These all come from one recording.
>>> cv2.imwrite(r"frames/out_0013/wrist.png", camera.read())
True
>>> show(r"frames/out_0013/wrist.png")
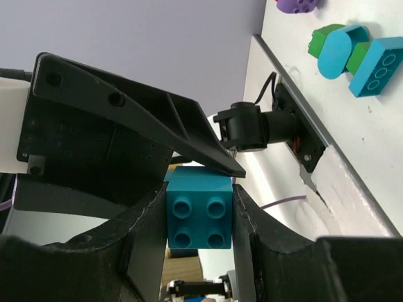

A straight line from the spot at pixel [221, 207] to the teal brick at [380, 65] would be 254 millimeters long.
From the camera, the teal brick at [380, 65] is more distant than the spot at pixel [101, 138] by 96 millimeters.
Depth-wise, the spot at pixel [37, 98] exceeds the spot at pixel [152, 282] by 53 millimeters.
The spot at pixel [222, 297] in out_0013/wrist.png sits 1061 millimeters from the camera.
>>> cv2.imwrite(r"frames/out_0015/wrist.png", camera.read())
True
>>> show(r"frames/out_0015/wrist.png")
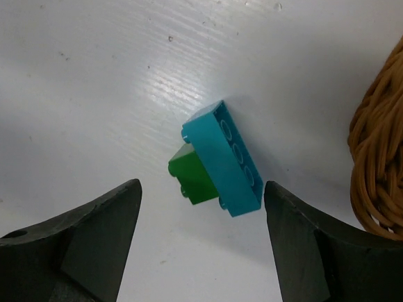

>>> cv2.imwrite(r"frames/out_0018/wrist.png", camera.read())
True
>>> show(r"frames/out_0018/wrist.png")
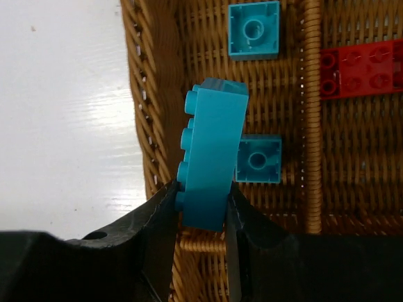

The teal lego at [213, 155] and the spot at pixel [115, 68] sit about 156 millimeters from each other.
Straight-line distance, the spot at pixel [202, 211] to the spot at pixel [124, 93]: 149 millimeters.
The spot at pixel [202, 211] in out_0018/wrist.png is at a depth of 118 millimeters.
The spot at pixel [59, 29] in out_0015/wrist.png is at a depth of 180 millimeters.
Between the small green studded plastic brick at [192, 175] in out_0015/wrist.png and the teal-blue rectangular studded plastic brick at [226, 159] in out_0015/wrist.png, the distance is 24 millimeters.
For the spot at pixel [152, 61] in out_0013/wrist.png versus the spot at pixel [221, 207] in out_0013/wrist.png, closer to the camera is the spot at pixel [221, 207] in out_0013/wrist.png.
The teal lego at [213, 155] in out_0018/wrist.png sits 108 millimeters from the camera.
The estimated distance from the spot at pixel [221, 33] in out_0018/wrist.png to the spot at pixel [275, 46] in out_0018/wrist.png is 43 millimeters.
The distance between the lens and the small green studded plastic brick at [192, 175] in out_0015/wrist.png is 161 millimeters.
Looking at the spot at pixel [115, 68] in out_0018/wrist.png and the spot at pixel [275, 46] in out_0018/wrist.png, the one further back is the spot at pixel [115, 68] in out_0018/wrist.png.
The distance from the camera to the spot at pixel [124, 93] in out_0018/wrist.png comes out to 229 millimeters.
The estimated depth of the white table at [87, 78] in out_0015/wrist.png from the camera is 188 millimeters.
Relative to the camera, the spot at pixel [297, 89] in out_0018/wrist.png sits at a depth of 190 millimeters.
